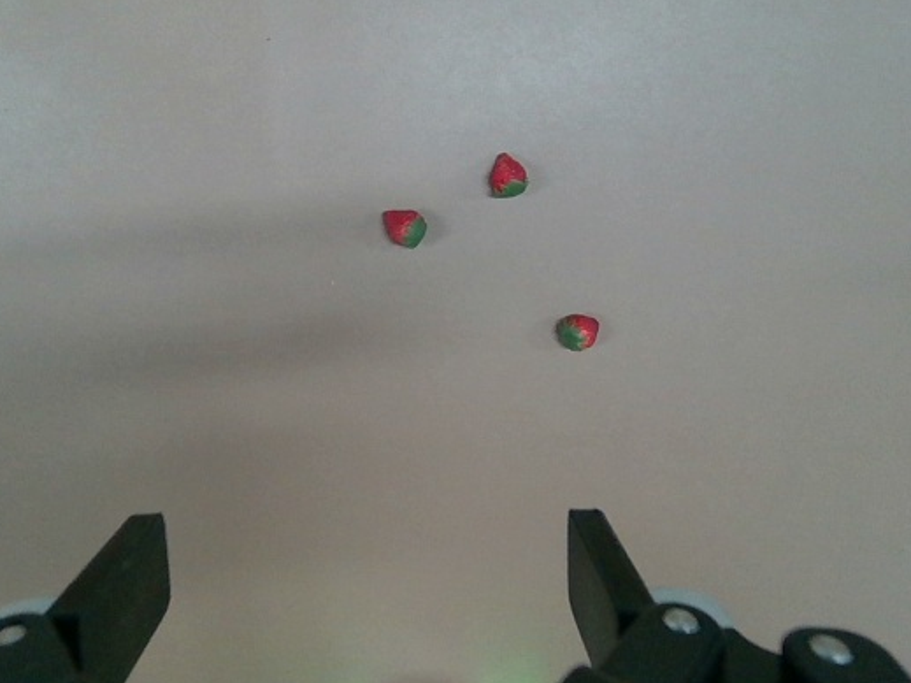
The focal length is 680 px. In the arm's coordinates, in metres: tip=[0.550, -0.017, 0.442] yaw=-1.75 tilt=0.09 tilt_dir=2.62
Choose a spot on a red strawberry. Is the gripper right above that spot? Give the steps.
Red strawberry: at (508, 174)
Spot straight below the gripper: (411, 239)
Offset right in the picture ≈ 0.082 m
Offset up in the picture ≈ 0.056 m
Picture right, in the arm's axes = (cos(yaw), sin(yaw)) = (cos(-1.75), sin(-1.75)) = (-0.178, -0.984)
Picture up, in the arm's axes = (-sin(yaw), cos(yaw)) = (0.984, -0.178)
Move = offset right * picture right + offset up * picture up = 0.082 * (-0.178, -0.984) + 0.056 * (0.984, -0.178) = (0.041, -0.091) m
Goal = tip + move = (0.550, -0.017) + (0.041, -0.091) = (0.591, -0.108) m
Length of the move = sqrt(0.041^2 + (-0.091)^2) = 0.100 m
Lined up (within 0.02 m)? 0.100 >= 0.02, so no
